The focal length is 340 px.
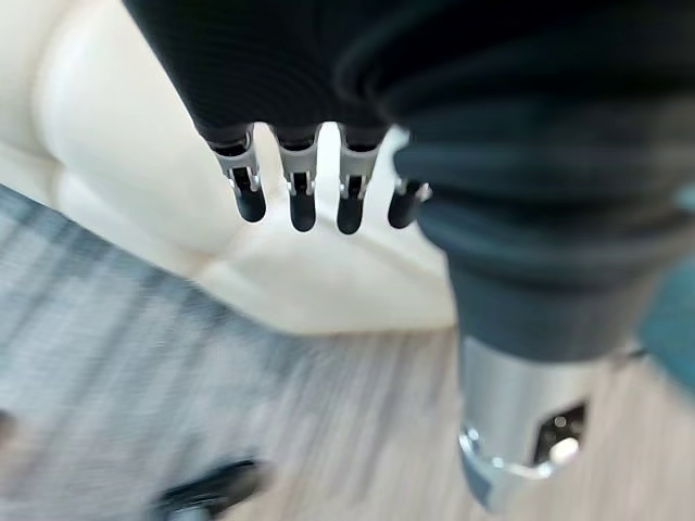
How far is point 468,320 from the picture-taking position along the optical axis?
0.077 meters

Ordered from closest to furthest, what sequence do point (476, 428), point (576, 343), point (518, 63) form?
point (518, 63)
point (576, 343)
point (476, 428)

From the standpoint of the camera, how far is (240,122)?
8.8 centimetres

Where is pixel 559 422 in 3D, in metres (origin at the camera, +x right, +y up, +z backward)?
(0.048, -0.034, -0.081)

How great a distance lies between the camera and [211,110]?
84 millimetres

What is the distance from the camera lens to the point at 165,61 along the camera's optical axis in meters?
0.071

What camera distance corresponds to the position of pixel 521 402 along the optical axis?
7.9cm

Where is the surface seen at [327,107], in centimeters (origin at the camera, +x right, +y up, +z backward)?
(-0.6, 4.0, -7.9)

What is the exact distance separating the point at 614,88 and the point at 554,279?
1.14 inches

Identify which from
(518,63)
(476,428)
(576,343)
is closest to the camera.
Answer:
(518,63)

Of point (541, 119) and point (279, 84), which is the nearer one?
point (541, 119)

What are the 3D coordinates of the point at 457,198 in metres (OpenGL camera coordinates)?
(0.019, 0.015, -0.062)

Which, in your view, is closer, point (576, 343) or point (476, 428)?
point (576, 343)

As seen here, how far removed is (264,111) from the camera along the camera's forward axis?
0.268 ft

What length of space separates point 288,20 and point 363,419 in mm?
749

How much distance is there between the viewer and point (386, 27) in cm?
5.1

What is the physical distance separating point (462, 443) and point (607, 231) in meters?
0.073

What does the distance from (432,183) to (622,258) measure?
3.3 centimetres

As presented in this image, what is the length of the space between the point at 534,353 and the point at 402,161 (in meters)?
0.048

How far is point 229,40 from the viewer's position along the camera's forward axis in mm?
63

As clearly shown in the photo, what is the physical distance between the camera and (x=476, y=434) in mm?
92

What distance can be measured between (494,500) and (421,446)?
78.5 centimetres

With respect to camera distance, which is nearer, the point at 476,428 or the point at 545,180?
the point at 545,180
